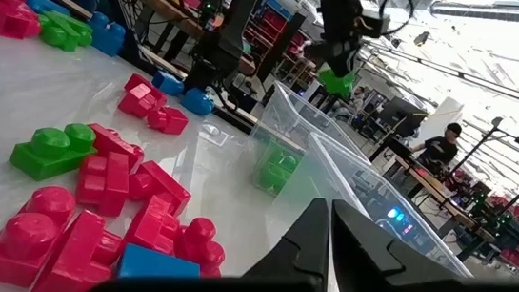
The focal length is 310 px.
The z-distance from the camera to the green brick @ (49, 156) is 11.0 in.
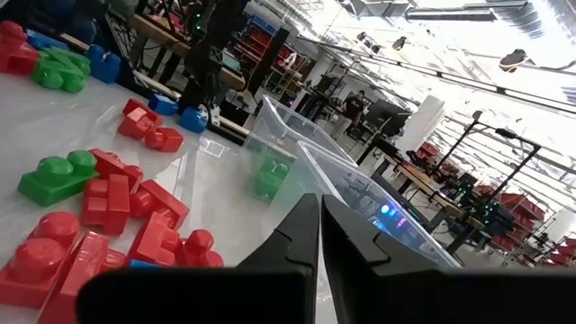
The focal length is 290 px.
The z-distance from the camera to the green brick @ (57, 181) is 11.2 in.
